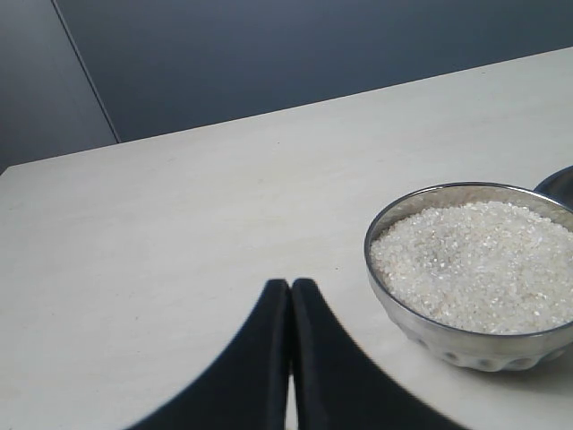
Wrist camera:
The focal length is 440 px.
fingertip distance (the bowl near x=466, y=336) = 0.144 metres
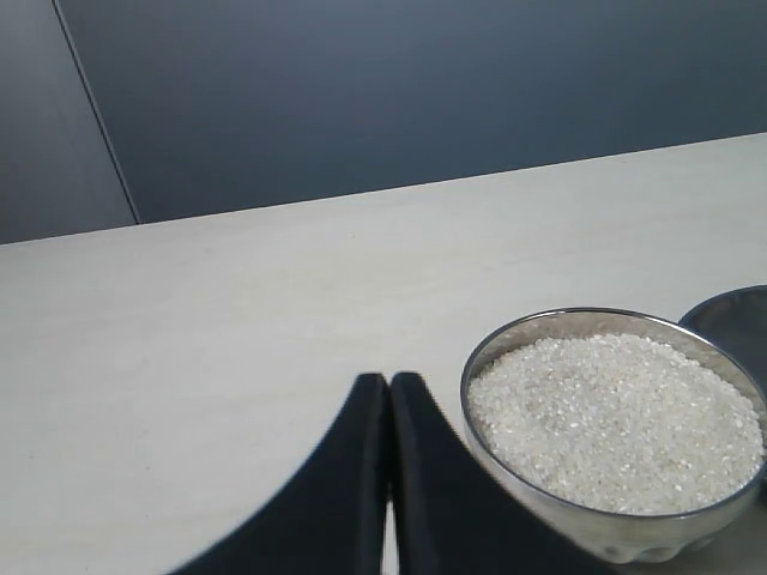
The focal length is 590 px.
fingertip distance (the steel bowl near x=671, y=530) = 0.167 metres
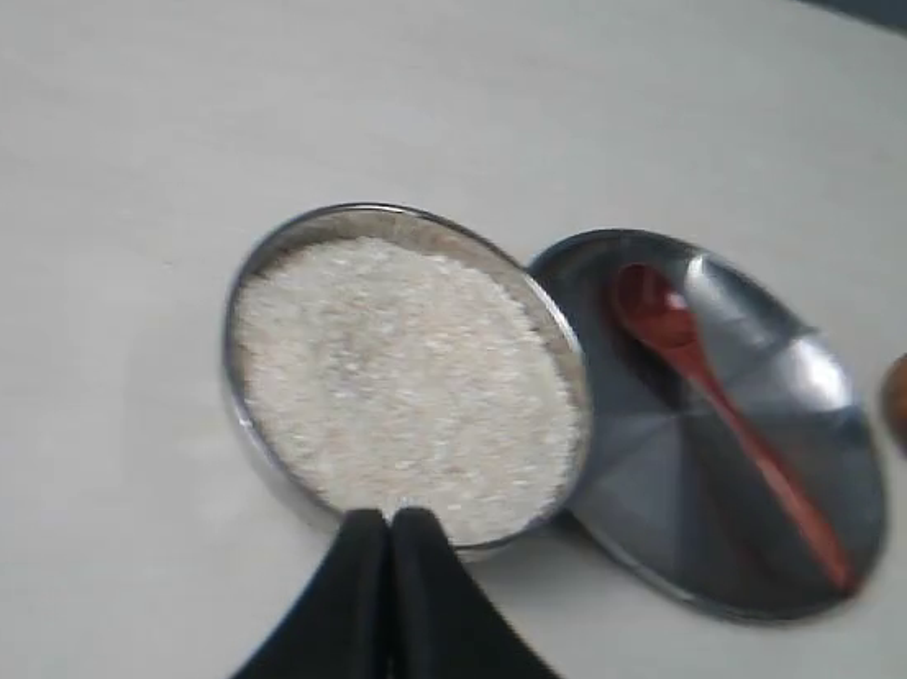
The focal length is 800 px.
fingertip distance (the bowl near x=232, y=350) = 0.155 metres
